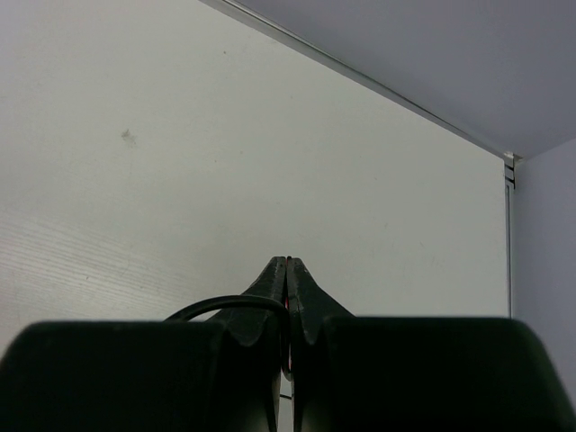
the point at (535, 176) z distance from camera (m) ... 0.683
farther object (the point at (135, 256) | the point at (470, 232)) ... point at (470, 232)
the point at (449, 89) → the point at (470, 232) length (m) ... 0.251
the point at (426, 274) camera range (m) ... 0.529
the point at (449, 89) distance to camera (m) ... 0.614
line length the point at (451, 102) to the point at (58, 276) (m) ... 0.658
closer to camera (the point at (451, 102) vs the point at (58, 276)) ... point at (58, 276)
point-to-point distance the point at (135, 256)–the point at (535, 176) (m) ... 0.726
